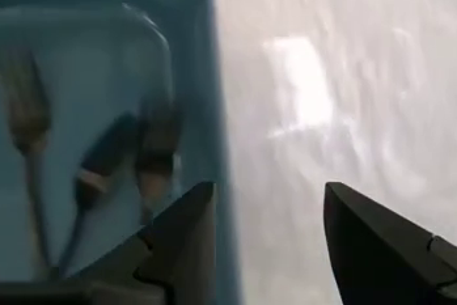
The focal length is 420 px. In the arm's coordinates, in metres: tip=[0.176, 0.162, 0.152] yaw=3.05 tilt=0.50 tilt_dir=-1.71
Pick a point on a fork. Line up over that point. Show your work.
Fork: pixel (30, 117)
Where the gripper would land: (238, 195)
Offset right in the image ≈ -0.129 m
Offset up in the image ≈ 0.046 m
Image right, in the arm's axes = (cos(yaw), sin(yaw)) = (cos(3.05), sin(3.05)) = (-0.996, 0.091)
Image up, in the arm's axes = (-sin(yaw), cos(yaw)) = (-0.091, -0.996)
Move = offset right × image right + offset up × image up = -0.129 × (-0.996, 0.091) + 0.046 × (-0.091, -0.996) = (0.124, -0.058) m
Goal = tip + move = (0.176, 0.162) + (0.124, -0.058) = (0.300, 0.104) m
Length of the move = √(0.124² + (-0.058)²) = 0.137 m
Already lined up (within 0.02 m)? 0.137 ≥ 0.02, so no
